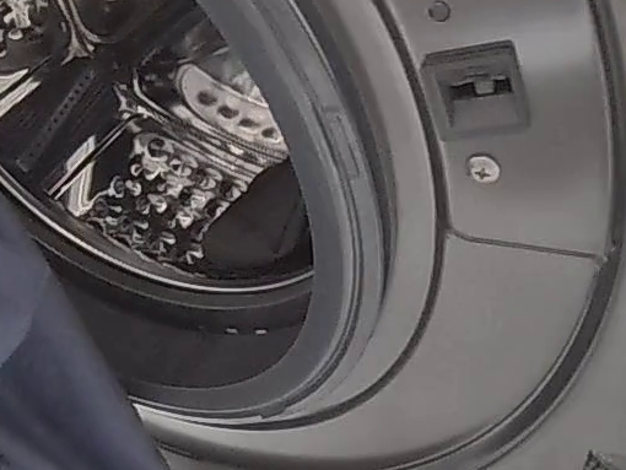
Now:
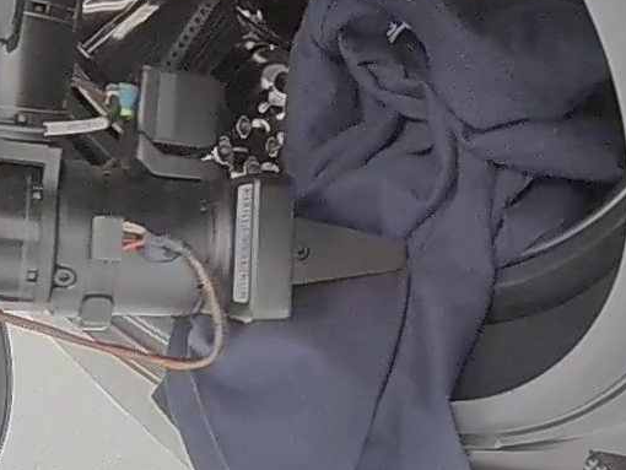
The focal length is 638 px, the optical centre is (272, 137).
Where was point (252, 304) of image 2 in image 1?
moved
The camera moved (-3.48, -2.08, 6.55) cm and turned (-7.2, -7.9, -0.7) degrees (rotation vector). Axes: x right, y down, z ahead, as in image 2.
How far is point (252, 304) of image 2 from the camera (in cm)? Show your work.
Match in image 1: it moved, so can't triangulate
Depth ≈ 21.8 cm
